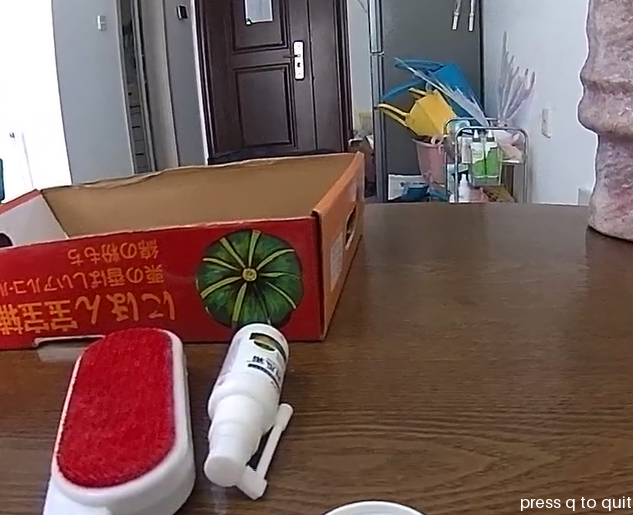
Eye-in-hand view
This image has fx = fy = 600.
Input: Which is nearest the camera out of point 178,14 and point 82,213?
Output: point 82,213
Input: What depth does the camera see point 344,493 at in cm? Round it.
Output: 21
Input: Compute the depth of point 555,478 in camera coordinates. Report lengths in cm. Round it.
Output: 20
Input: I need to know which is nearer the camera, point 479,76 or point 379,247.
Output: point 379,247
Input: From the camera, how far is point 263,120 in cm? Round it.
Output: 481
